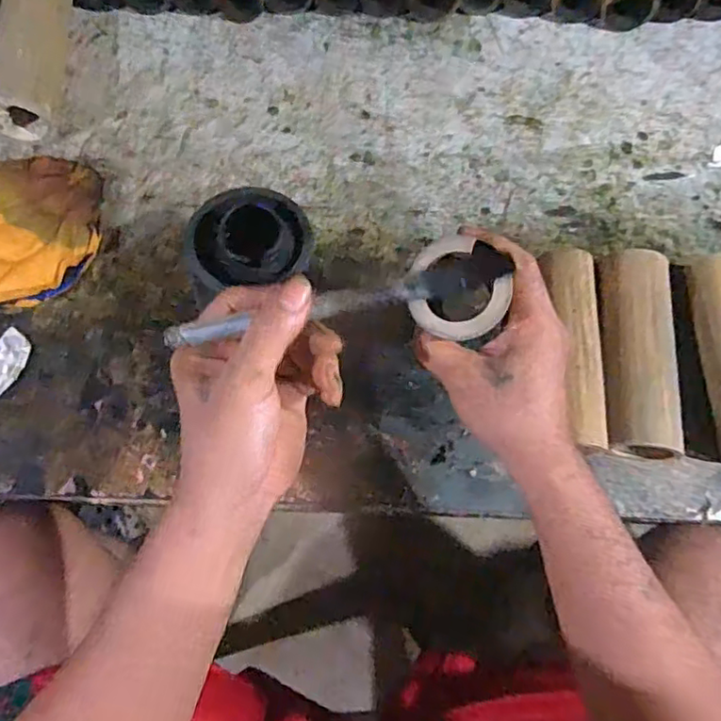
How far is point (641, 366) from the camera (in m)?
0.497
